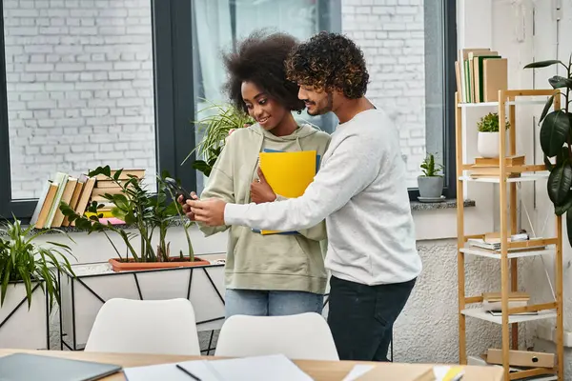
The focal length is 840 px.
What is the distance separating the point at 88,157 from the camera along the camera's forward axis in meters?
3.94

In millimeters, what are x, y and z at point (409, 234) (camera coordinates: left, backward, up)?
(-361, -2443, -130)

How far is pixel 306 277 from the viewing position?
8.44 ft

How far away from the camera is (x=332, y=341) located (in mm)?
2305

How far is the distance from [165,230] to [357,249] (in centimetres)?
131

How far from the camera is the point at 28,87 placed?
151 inches

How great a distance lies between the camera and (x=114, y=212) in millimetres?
3357

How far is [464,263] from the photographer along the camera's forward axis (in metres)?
4.45

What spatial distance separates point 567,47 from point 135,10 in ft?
6.90

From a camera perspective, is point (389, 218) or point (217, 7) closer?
point (389, 218)

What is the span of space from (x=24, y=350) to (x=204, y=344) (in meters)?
1.91

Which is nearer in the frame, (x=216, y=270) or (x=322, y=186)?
(x=322, y=186)

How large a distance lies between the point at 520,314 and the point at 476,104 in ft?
3.40

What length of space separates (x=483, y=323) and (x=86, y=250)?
2.16 m

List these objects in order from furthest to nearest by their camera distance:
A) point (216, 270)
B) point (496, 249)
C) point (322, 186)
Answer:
point (496, 249) > point (216, 270) > point (322, 186)

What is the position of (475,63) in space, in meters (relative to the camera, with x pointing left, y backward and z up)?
(-0.90, -3.99, 0.61)

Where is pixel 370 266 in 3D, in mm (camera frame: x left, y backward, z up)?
(-237, -2350, -213)

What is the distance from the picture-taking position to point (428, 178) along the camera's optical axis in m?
4.38

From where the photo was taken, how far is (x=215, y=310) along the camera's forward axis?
337cm

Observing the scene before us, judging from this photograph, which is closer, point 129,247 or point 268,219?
point 268,219

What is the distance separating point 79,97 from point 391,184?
6.66 feet

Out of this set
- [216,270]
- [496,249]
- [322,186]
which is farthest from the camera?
[496,249]

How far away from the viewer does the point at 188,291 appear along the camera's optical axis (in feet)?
10.9
